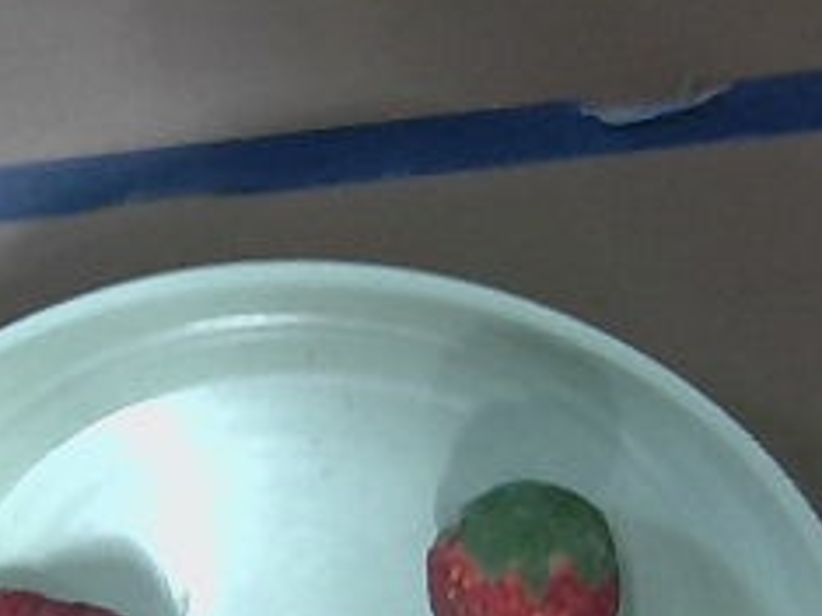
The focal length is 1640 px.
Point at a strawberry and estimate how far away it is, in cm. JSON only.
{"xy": [526, 586], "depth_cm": 26.0}
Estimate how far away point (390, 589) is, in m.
0.295
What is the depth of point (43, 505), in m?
0.289
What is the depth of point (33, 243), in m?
0.275
